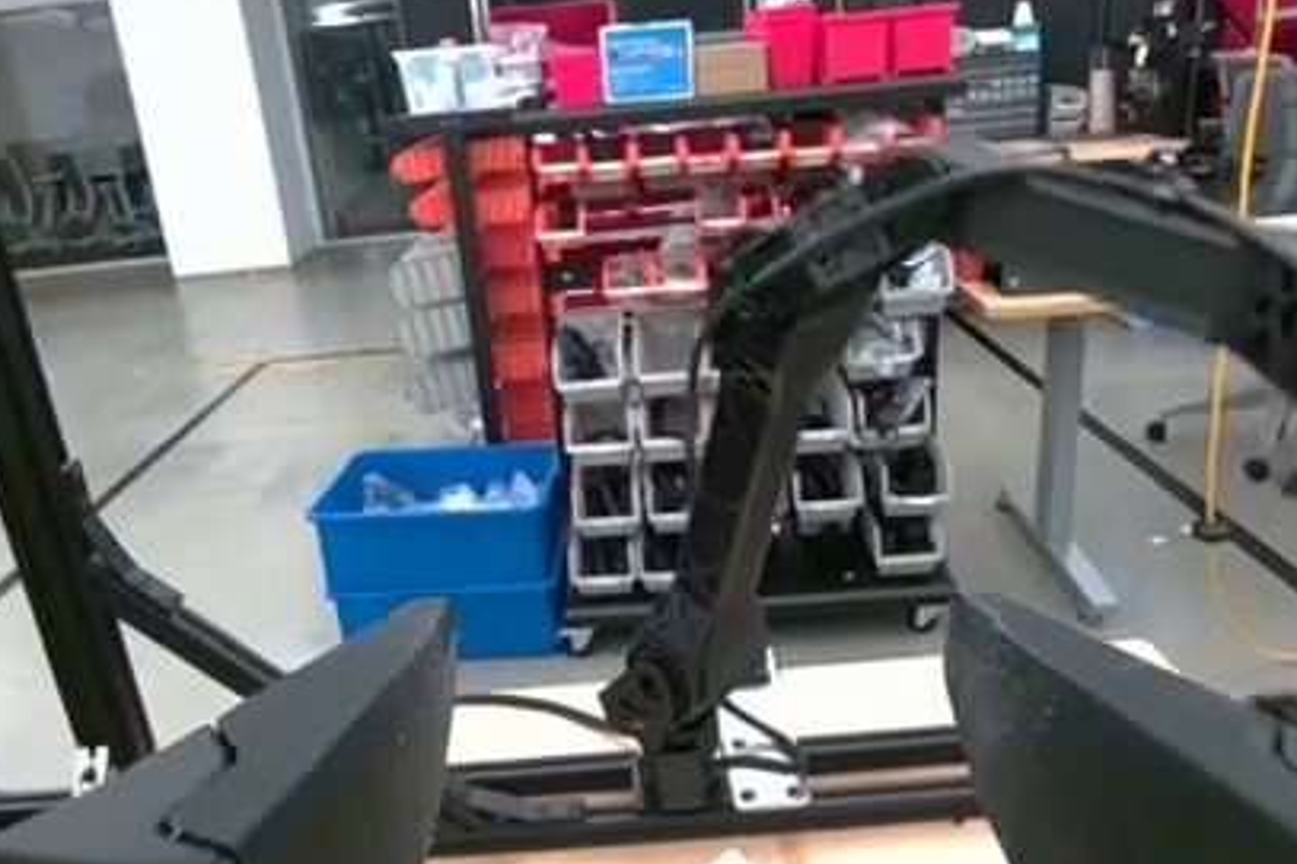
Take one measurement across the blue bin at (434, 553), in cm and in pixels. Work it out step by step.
Real size ≈ 54.3 cm
Opposite edges: (314, 525), (556, 517)
Size in pixels = √((556 − 314)² + (525 − 517)²) = 242 px
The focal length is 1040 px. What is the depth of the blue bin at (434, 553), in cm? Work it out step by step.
Depth = focal length × real size / size in pixels = 1040 × 54.3 / 242 = 233.4 cm
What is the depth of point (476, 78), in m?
2.479
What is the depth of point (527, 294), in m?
2.487
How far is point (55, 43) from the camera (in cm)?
537.5
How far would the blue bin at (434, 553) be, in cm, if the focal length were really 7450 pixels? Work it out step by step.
Depth = focal length × real size / size in pixels = 7450 × 54.3 / 242 = 1671.6 cm
